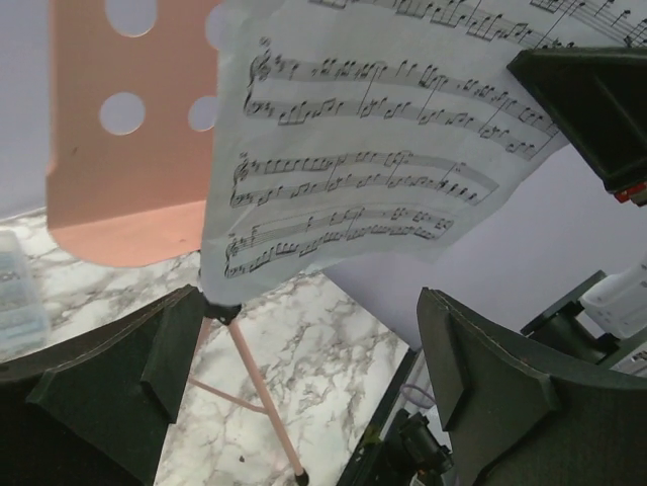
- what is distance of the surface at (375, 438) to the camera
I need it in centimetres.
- about 71.2 cm
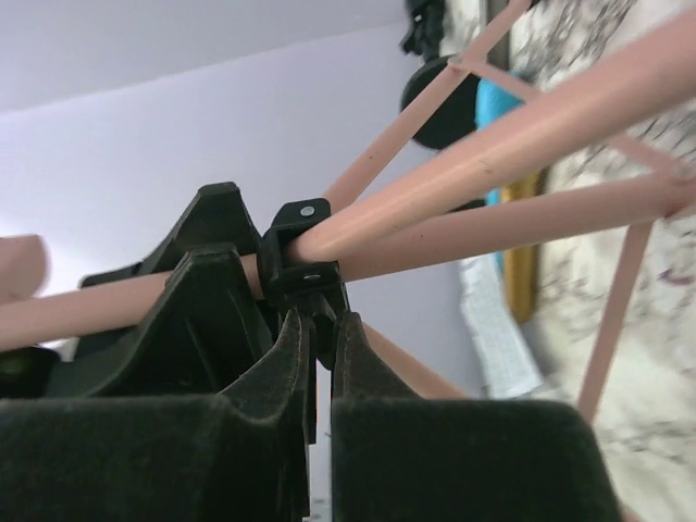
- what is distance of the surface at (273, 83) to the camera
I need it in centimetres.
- about 85.5 cm
